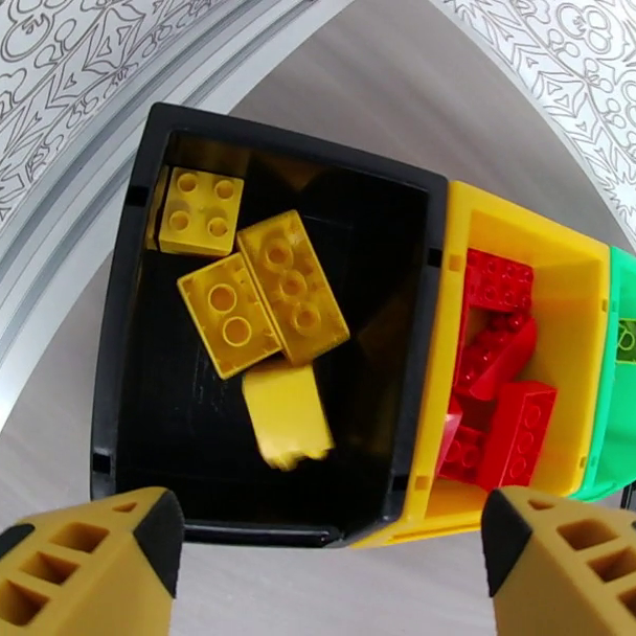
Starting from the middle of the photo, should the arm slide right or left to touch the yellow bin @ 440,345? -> Right.
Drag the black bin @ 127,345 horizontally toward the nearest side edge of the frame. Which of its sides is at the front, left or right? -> Left.
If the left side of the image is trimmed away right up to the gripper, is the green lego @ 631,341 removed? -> No.
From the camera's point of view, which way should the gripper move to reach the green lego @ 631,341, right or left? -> Right.
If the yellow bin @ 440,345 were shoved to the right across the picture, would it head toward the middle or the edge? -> The edge.
